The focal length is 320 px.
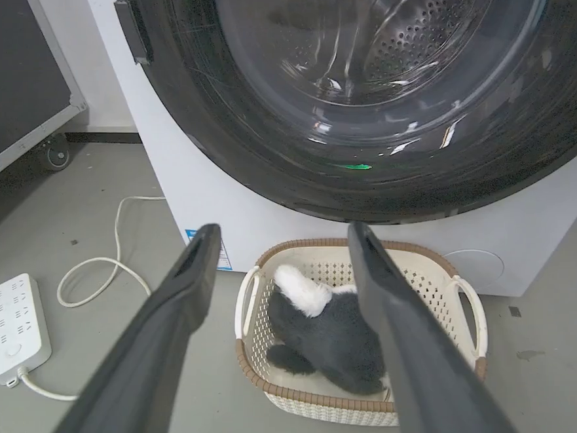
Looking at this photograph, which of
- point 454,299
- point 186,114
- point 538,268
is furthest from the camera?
point 538,268

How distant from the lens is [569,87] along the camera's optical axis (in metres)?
0.273

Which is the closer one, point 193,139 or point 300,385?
point 193,139

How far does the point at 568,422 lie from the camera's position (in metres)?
0.421

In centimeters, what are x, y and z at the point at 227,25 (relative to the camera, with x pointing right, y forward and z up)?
(-6.9, 35.5, 21.5)

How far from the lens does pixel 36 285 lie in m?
0.691

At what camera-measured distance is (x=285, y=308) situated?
48.1cm

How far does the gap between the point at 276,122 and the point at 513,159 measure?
10.59 inches

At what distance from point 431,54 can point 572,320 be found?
518 mm

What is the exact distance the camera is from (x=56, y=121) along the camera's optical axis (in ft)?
3.203

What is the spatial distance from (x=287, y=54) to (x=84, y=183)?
87.8 centimetres

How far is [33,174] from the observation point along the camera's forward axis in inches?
42.35

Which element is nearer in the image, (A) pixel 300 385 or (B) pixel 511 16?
(B) pixel 511 16

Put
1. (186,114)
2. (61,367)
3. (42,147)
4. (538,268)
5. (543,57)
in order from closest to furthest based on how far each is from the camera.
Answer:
1. (543,57)
2. (186,114)
3. (538,268)
4. (61,367)
5. (42,147)

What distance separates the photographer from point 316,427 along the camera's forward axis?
449 mm

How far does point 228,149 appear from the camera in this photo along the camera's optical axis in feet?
1.320

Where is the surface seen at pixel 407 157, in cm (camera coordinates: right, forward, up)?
(13.7, 36.6, 6.8)

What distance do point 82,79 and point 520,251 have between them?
1255 millimetres

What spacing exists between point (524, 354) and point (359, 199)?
1.280 feet

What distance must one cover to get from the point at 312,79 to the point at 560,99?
261 mm

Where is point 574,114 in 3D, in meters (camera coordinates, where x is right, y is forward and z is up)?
(0.265, 0.282, 0.094)

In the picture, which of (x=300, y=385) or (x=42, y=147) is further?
(x=42, y=147)

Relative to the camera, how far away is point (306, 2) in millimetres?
345
